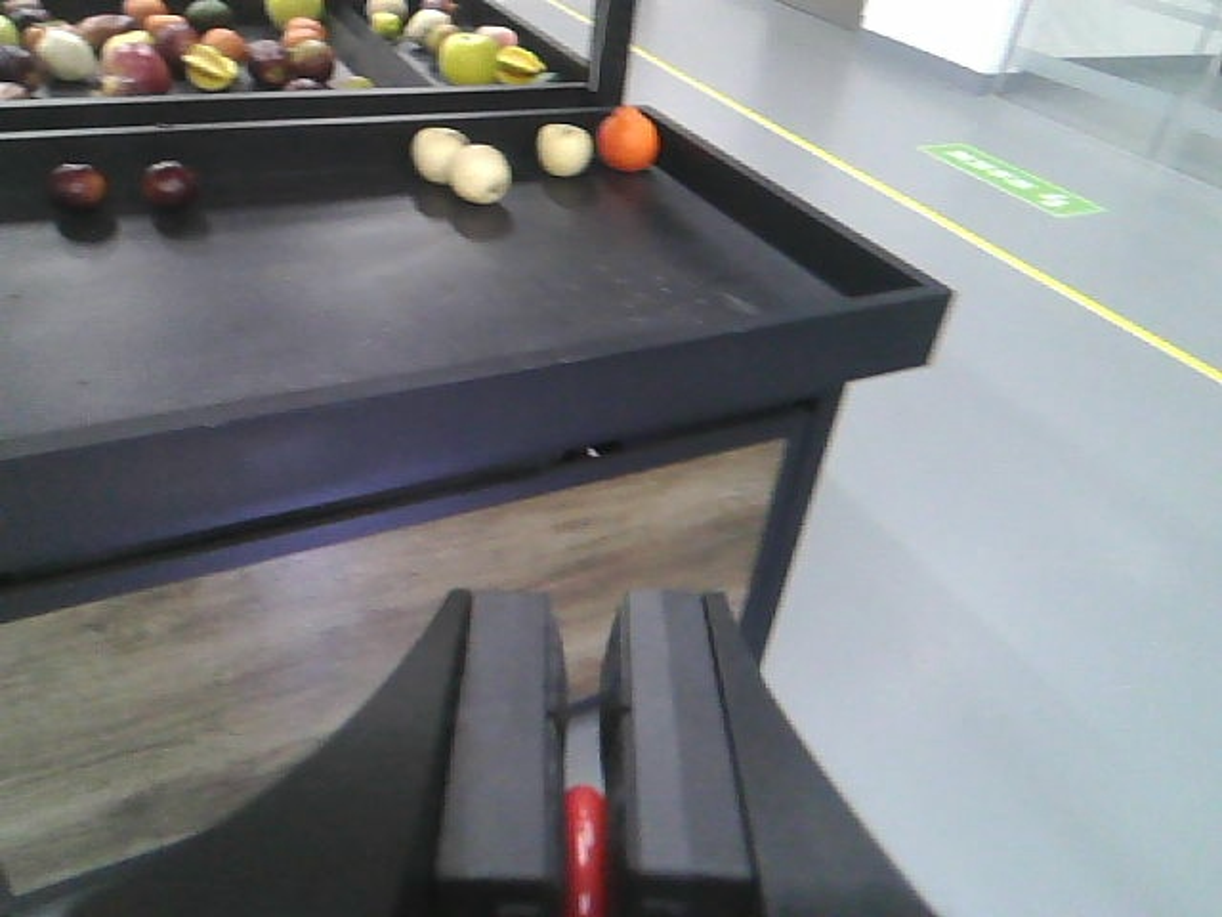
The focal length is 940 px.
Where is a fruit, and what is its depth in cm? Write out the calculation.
Location: (482, 176)
Edges: (451, 173), (510, 173)
Apparent size = 510 - 451 = 59 px
Actual size: about 8.0 cm
Depth = focal length * actual size / apparent size = 940 * 8.0 / 59 = 127.5 cm
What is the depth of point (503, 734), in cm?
9.3
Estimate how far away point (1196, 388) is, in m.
2.58
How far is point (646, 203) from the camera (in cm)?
136.4
